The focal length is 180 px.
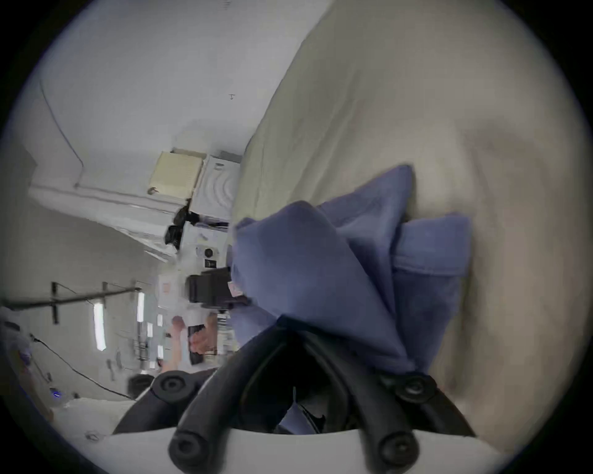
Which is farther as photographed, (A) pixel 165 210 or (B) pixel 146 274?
(B) pixel 146 274

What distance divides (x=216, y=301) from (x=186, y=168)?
5.256ft

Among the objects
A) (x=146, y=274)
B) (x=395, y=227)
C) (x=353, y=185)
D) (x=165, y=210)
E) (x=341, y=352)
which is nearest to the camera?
(x=341, y=352)

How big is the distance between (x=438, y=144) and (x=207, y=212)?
4.613 feet

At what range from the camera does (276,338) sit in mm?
77

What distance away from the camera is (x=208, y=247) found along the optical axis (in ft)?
3.886

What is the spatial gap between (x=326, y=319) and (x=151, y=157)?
2299 millimetres

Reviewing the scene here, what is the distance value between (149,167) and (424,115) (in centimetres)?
253.1

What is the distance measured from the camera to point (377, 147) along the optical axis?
112mm

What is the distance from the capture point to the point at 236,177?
140.8 cm

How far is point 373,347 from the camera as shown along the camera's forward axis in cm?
7.1

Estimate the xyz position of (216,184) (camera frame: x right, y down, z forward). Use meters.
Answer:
(-0.658, -0.434, 1.309)

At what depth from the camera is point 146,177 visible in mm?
1649

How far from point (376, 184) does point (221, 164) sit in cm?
156.0

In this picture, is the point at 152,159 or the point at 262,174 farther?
the point at 152,159

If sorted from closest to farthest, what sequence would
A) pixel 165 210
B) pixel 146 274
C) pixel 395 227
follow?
pixel 395 227, pixel 165 210, pixel 146 274

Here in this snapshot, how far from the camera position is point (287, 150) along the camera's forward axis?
0.924 feet

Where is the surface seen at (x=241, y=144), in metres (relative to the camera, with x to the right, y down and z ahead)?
(-0.487, -0.811, 1.355)

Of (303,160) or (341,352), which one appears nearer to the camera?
(341,352)

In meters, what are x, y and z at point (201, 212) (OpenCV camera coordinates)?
(-0.732, -0.194, 1.213)

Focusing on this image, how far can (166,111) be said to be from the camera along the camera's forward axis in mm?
891

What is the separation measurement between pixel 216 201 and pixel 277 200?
120.7 cm

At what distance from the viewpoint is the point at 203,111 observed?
3.210 ft
